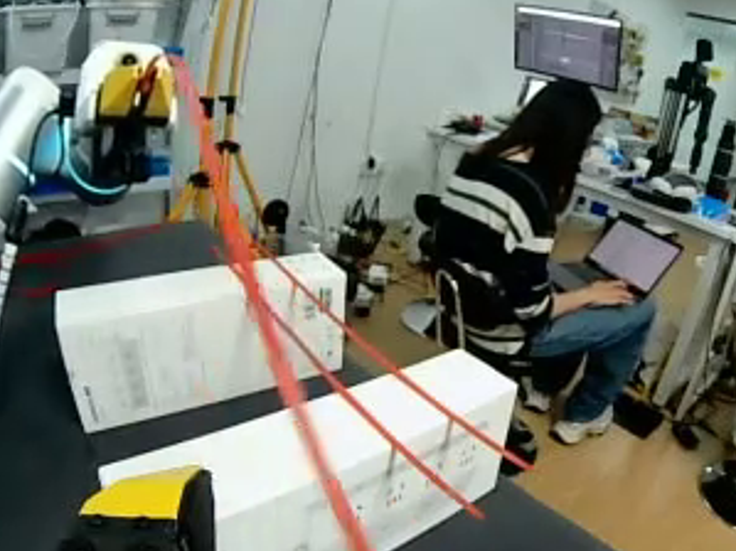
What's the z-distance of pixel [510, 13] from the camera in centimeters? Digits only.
324
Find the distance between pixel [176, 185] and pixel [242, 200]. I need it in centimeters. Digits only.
53
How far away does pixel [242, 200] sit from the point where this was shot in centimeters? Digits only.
267
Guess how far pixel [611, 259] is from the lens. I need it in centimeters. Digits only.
149
